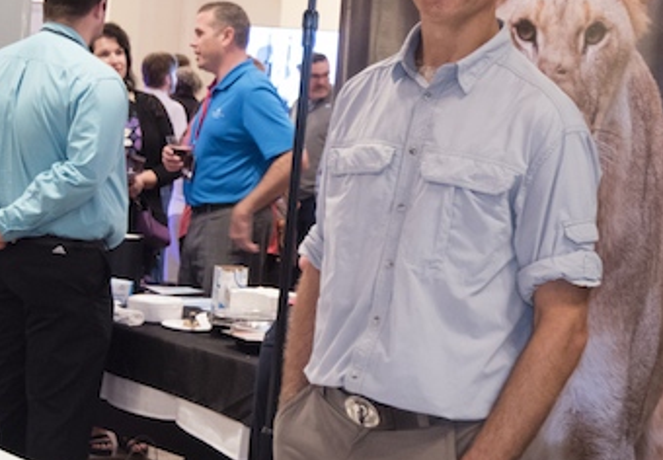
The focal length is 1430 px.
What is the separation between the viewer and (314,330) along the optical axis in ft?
7.33

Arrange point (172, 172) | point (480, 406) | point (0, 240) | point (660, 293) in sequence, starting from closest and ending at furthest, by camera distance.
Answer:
point (480, 406)
point (660, 293)
point (0, 240)
point (172, 172)

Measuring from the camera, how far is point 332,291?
7.04 ft

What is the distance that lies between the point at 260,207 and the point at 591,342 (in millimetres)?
2324

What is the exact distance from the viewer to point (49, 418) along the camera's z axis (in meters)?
3.90

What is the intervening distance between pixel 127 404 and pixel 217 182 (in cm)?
122

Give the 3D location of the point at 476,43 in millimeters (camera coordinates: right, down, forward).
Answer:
(217, -278, 2130)

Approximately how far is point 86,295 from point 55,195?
290 mm

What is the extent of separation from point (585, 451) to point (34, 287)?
1896 millimetres

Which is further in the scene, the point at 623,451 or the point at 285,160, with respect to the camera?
the point at 285,160

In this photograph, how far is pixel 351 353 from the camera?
206 centimetres

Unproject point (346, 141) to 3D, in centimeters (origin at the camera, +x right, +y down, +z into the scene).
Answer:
(2, -14, 221)

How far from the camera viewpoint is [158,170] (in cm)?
632

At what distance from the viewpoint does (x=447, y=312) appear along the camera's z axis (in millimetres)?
2019

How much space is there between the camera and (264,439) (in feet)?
9.35

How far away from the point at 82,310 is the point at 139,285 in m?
0.72

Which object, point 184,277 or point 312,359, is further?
point 184,277

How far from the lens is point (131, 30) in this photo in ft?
32.8

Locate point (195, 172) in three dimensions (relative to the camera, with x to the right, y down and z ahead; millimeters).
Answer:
(-473, -201, 5047)

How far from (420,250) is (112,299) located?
2.04 metres

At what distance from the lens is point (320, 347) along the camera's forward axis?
84.5 inches

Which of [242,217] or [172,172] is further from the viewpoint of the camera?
[172,172]

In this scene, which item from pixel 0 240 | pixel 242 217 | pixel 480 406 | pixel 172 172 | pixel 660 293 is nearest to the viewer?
pixel 480 406
